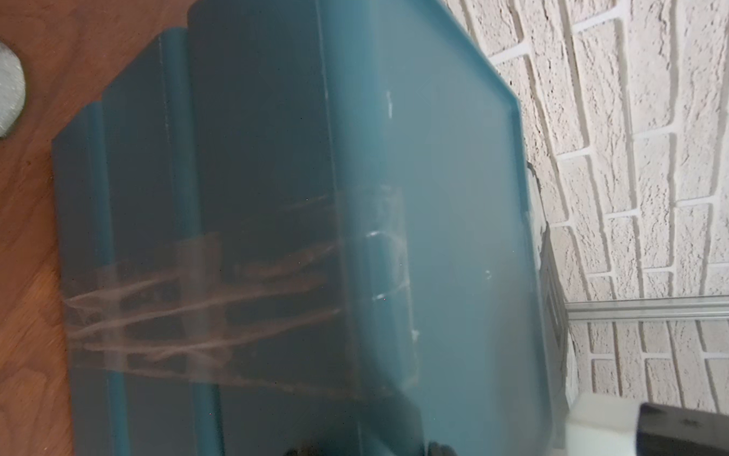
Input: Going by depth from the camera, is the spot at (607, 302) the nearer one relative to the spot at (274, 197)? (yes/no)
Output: No
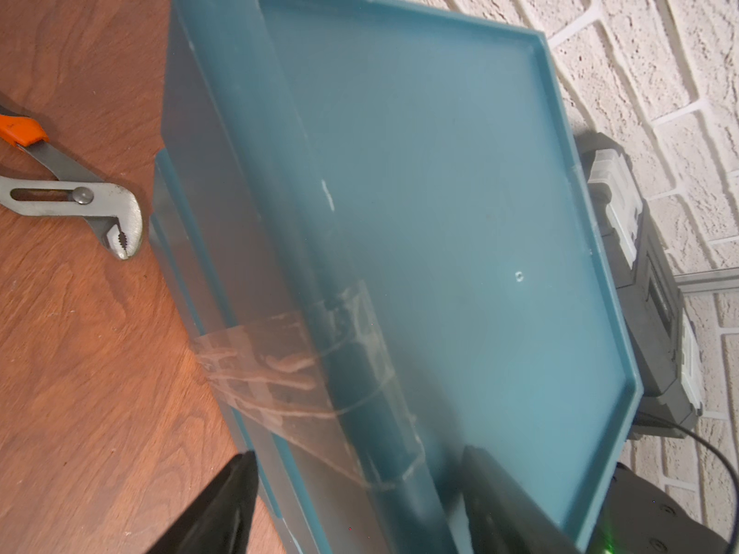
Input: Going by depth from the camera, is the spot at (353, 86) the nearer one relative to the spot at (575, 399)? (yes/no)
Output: Yes
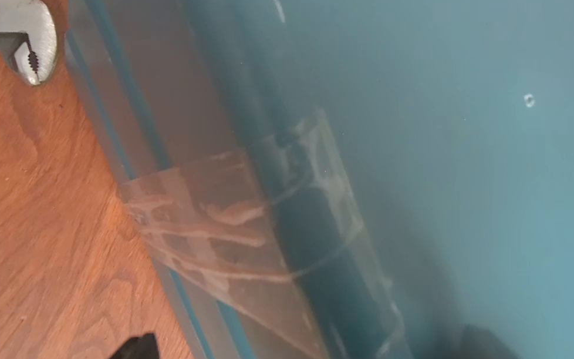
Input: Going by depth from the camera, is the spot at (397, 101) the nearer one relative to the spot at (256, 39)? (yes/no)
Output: No
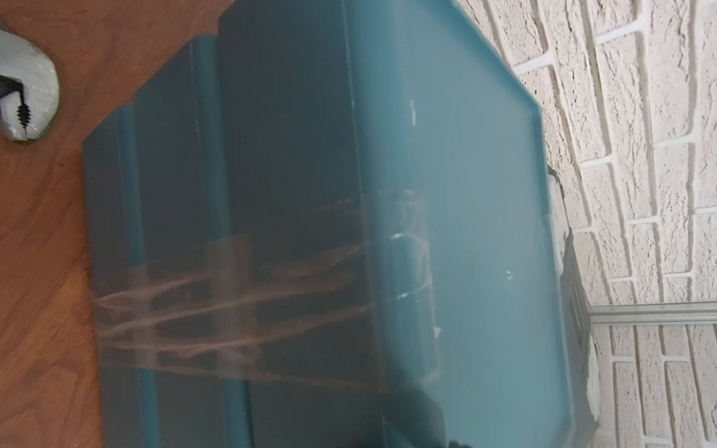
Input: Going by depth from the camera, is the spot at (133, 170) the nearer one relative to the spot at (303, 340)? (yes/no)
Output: No
